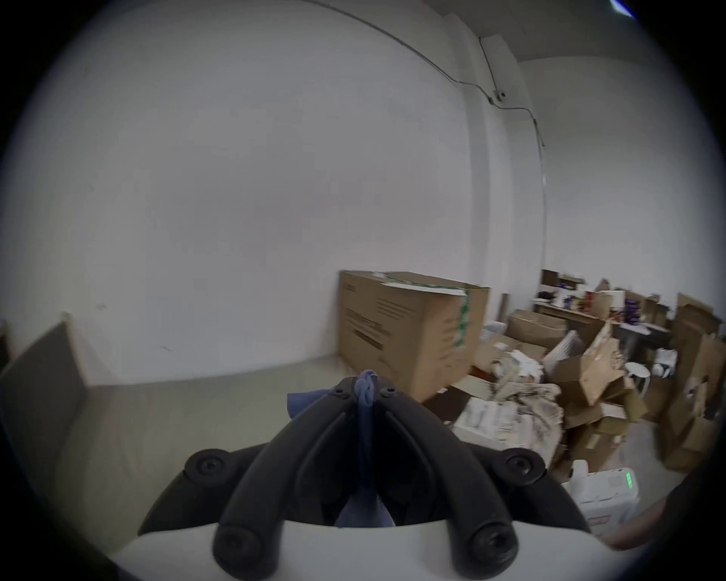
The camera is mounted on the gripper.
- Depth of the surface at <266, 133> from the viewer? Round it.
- The surface at <266, 133> sits about 0.8 m away.
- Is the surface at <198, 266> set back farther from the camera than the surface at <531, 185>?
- no
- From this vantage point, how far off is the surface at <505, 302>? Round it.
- Maybe 2.4 m.
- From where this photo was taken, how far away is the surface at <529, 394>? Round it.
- Roughly 0.7 m from the viewpoint.
